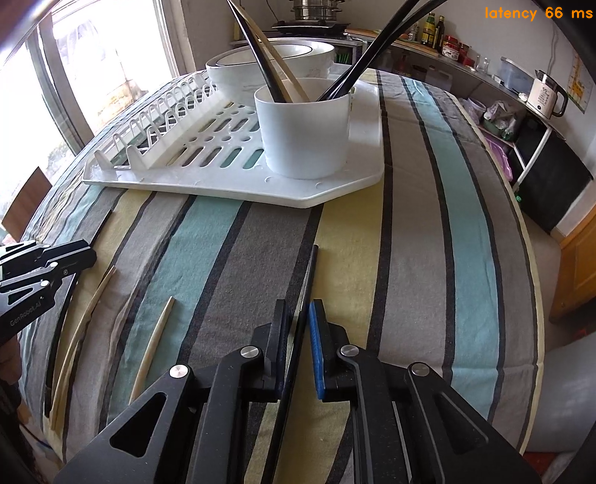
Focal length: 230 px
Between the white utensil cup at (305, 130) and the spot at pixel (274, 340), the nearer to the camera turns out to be the spot at pixel (274, 340).
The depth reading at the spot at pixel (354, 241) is 149 mm.
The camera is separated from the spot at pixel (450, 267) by 135 mm.
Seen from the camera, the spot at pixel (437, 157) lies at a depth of 197 mm.
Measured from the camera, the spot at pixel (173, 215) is 168 mm away.
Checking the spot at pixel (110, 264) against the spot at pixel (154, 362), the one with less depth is the spot at pixel (154, 362).
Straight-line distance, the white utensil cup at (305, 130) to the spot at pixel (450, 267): 135 mm.
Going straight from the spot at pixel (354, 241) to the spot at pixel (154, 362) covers 153 mm.
